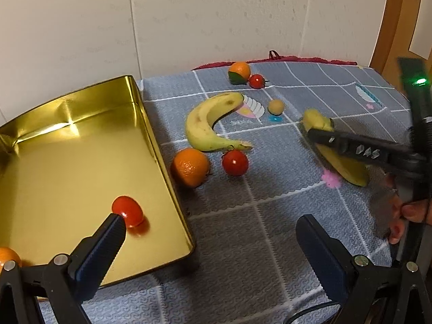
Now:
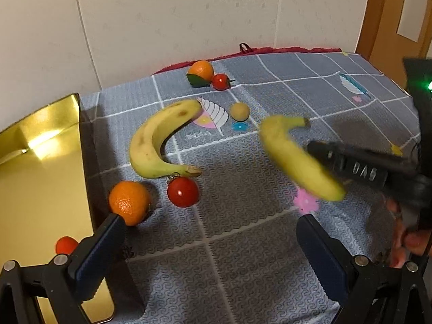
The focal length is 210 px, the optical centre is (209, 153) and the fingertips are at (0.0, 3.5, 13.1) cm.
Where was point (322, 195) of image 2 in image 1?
[343, 175]
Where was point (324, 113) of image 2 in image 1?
[342, 114]
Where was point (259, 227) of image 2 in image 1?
[296, 196]
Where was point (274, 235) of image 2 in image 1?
[308, 202]
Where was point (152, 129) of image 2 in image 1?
[206, 112]
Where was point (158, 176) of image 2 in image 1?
[214, 149]
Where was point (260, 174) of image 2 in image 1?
[294, 155]
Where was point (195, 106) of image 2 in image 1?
[239, 98]
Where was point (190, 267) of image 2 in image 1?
[242, 225]
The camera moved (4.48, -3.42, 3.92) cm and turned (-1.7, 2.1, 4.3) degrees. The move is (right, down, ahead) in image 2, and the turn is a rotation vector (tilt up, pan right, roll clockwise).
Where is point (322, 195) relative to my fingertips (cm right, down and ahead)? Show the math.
Same point in image 1: (343, 175)
Lens distortion: too large to triangulate
Estimated depth ≈ 17.8 cm
Right of the camera ≈ 10.8 cm
Down from the camera ≈ 4.0 cm
From the fingertips = (right, down, depth) - fingertips = (10.8, 4.0, 17.8) - (0.0, 3.5, 13.1) = (10.8, 0.5, 4.7) cm
Between the fingers? no
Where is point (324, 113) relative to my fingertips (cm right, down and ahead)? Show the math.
Same point in image 1: (342, 114)
Lens distortion: too large to triangulate
Estimated depth ≈ 28.8 cm
Right of the camera ≈ 17.8 cm
Down from the camera ≈ -6.3 cm
From the fingertips = (right, down, depth) - fingertips = (17.8, -6.3, 28.8) - (0.0, 3.5, 13.1) = (17.8, -9.8, 15.7) cm
Between the fingers? no
